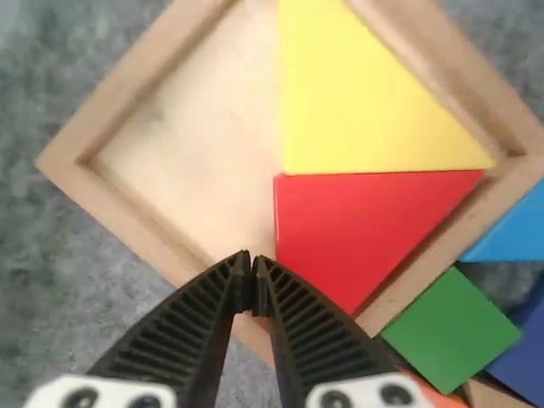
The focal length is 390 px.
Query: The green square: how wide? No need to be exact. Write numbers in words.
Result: Four centimetres
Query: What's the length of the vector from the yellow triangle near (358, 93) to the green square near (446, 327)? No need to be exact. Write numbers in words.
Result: Nine centimetres
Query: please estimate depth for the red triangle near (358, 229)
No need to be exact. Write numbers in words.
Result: Thirteen centimetres
